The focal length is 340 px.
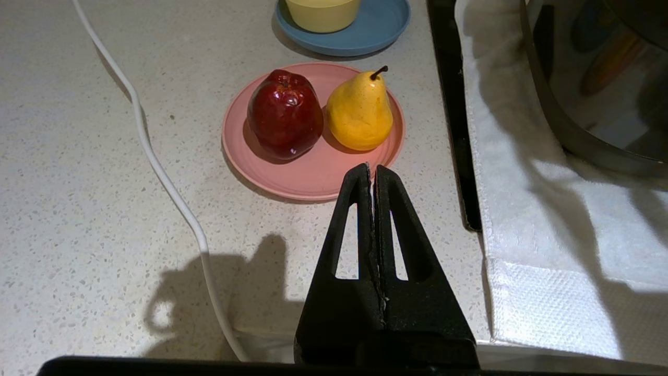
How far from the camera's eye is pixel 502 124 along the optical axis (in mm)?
398

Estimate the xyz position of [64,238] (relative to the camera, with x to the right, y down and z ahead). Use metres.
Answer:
(-0.254, 0.044, 0.322)

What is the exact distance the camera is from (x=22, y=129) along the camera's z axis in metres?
0.393

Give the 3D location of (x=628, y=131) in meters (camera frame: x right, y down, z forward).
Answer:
(0.255, -0.053, 0.291)

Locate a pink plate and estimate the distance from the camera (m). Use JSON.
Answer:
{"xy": [313, 178], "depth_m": 0.356}

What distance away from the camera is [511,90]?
42.3 cm

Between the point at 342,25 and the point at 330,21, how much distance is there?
0.78 inches

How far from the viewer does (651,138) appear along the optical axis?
28.4 centimetres

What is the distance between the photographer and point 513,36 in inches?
18.49

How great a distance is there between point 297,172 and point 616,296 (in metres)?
0.313

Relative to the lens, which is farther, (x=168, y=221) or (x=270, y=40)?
(x=270, y=40)

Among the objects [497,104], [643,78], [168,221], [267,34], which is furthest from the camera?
[267,34]

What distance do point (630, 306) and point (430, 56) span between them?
0.367 meters

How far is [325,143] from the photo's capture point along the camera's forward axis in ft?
1.239

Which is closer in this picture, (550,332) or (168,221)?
(550,332)

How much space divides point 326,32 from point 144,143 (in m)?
0.286

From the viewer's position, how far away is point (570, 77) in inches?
12.33

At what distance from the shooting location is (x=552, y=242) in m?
0.319
